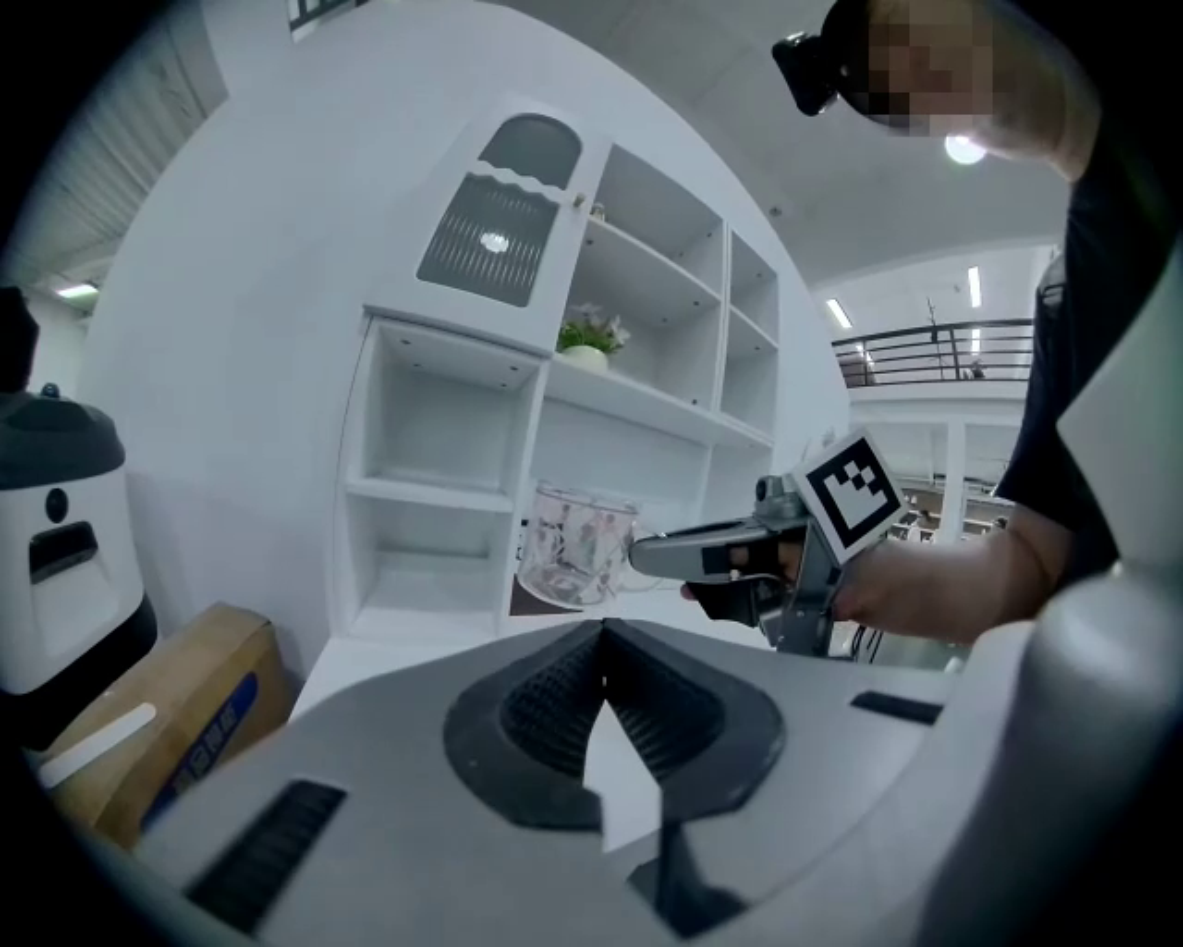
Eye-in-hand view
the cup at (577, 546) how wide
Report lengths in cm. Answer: 7.7 centimeters
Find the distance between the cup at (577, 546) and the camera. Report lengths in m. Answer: 0.192 meters
